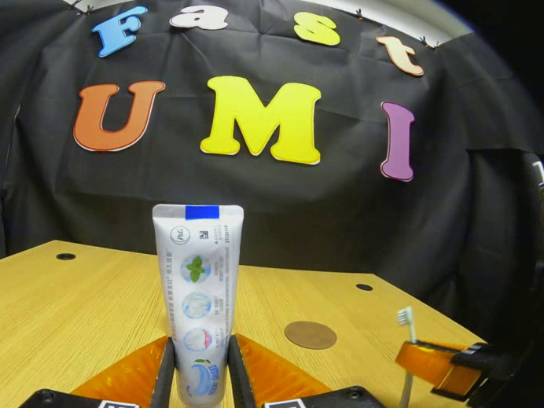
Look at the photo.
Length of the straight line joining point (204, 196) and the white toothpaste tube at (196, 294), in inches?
Best guess: 22.0 inches.
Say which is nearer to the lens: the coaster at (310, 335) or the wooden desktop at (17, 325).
It looks like the wooden desktop is nearer.
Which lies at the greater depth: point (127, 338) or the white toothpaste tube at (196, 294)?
That's point (127, 338).
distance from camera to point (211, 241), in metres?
It's 0.099 metres away.
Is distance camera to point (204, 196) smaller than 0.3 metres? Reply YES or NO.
NO.
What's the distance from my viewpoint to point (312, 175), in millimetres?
I'd say 683 millimetres.
